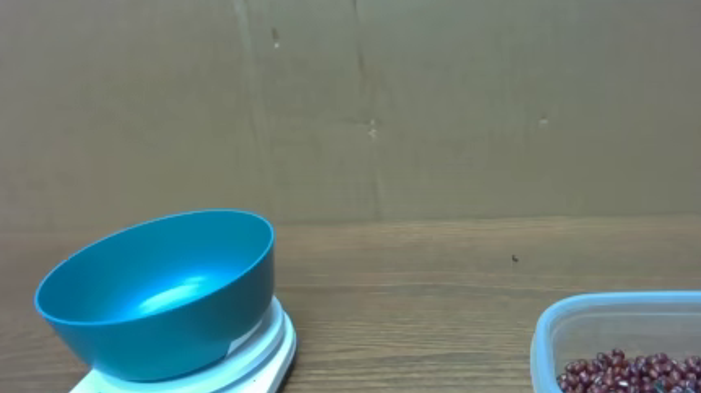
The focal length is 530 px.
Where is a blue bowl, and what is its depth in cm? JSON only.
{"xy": [158, 294], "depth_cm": 44.7}
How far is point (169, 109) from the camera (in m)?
0.660
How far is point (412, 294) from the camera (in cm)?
48.8
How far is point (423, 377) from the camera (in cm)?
38.3
